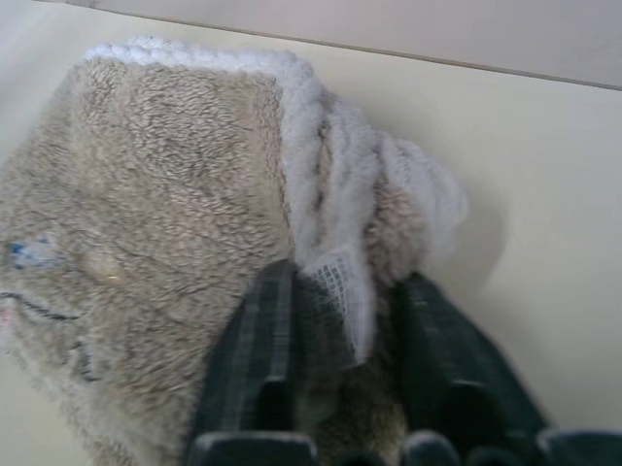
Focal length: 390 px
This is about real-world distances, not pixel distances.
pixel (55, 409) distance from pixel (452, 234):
0.11 meters
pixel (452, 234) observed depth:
0.09 meters
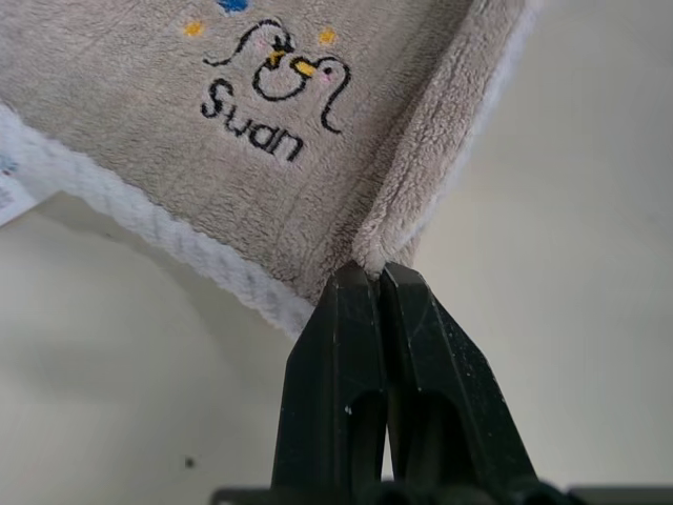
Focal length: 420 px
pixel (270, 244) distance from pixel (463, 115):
0.06 meters
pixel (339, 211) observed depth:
0.11 meters
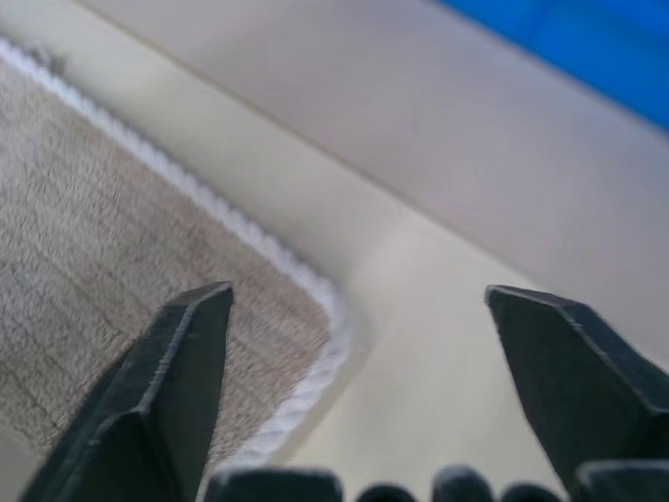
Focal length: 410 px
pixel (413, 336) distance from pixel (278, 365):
0.06 meters
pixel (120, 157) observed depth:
0.19 meters
